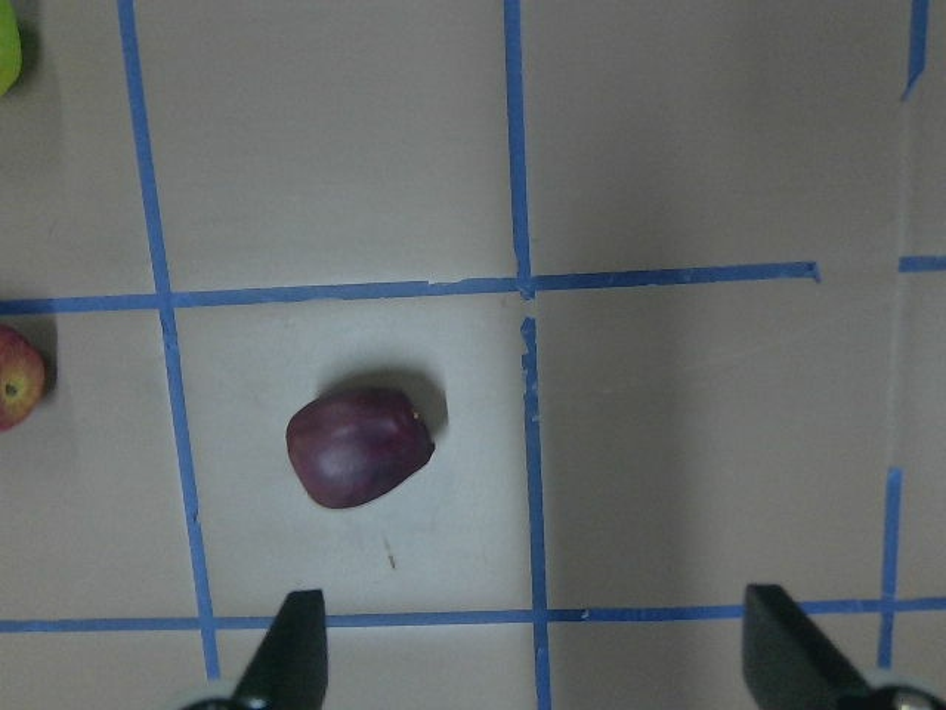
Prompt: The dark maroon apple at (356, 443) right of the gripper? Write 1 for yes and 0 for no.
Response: 0

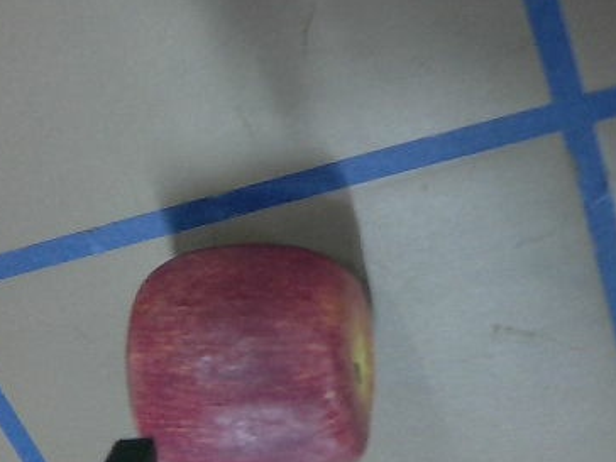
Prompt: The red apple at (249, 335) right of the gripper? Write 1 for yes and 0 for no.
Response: 0

